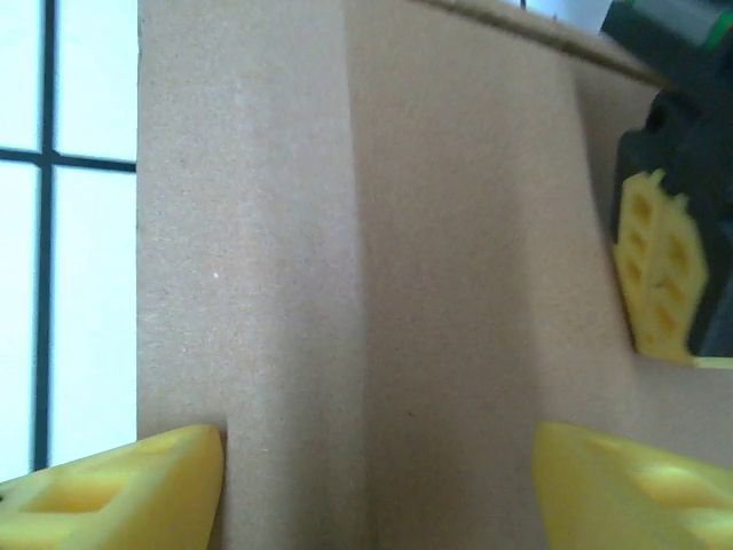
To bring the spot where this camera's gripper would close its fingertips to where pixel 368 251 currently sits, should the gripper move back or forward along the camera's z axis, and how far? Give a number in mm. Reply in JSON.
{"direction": "forward", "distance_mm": 24}

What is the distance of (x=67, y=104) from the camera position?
0.407ft

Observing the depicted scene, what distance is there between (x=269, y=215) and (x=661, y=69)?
0.312 feet

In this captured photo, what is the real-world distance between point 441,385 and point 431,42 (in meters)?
0.103

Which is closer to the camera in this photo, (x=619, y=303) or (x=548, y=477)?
(x=548, y=477)

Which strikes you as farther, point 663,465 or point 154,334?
point 154,334

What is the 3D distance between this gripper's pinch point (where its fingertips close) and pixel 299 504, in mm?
22

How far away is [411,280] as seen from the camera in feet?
0.395

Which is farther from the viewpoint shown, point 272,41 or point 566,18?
point 566,18

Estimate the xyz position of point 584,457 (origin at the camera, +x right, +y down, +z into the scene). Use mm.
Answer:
(35, 29, 72)

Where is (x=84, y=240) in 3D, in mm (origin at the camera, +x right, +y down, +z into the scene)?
(-76, -11, 121)

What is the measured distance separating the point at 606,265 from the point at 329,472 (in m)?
0.110

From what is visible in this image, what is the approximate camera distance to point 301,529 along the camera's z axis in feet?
0.317

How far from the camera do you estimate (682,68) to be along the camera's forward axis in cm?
9.5

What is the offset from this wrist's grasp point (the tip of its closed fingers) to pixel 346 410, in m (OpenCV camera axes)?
(-0.007, -0.004, 0.013)

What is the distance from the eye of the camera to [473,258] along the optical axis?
5.09 inches

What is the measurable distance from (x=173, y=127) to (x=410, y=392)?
8.5cm

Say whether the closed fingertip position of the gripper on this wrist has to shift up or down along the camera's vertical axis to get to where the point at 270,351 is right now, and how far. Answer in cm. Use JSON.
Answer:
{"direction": "up", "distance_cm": 1.8}

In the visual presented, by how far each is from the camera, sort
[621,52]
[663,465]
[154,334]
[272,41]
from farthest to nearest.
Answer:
[621,52] > [272,41] > [154,334] > [663,465]

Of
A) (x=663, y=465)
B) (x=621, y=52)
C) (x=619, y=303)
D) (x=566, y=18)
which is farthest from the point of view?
(x=566, y=18)

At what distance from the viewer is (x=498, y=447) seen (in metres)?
0.120

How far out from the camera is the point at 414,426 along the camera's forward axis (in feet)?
0.368

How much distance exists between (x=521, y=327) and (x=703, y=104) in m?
0.068

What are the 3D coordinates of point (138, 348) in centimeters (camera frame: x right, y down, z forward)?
(-4.8, 1.4, 9.4)

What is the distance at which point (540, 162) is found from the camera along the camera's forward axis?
0.146 meters

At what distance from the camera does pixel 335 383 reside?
0.349 feet

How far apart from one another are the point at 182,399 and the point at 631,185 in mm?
123
